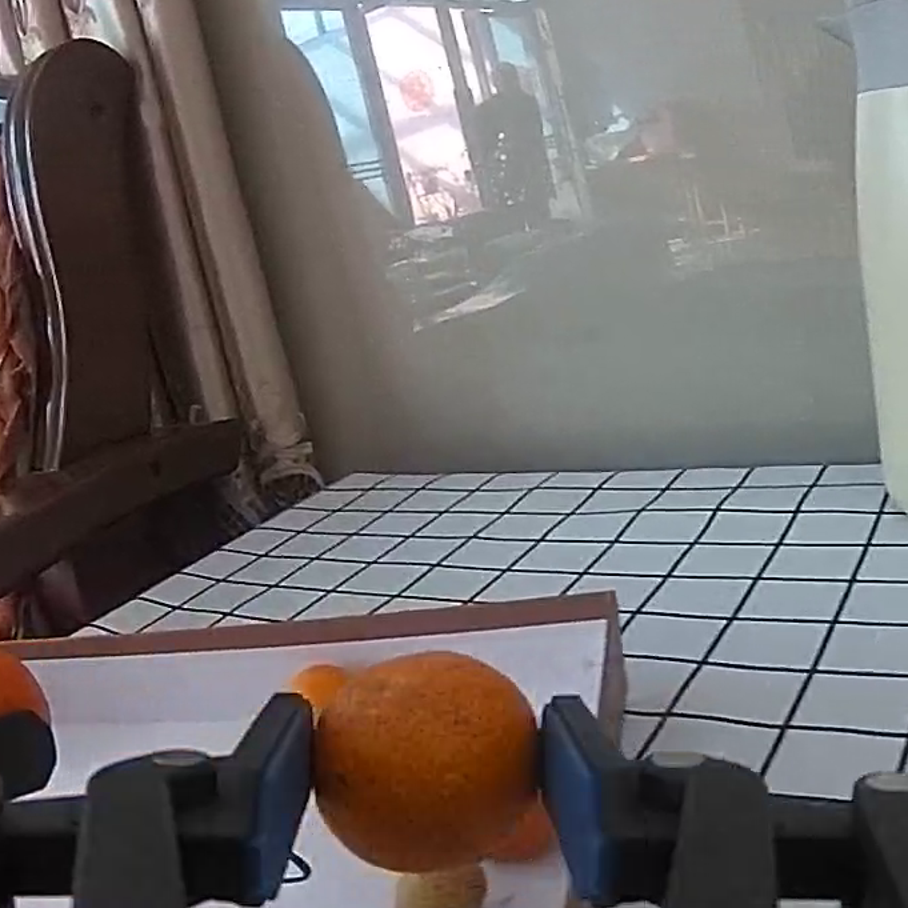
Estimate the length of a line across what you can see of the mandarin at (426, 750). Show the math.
True span ~ 3.1 cm
Opposite edges: (426, 652), (426, 871)
Span in pixels = 871 - 652 = 219 px
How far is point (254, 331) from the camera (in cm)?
79.4
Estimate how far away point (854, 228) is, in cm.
54.1
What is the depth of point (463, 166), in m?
0.68
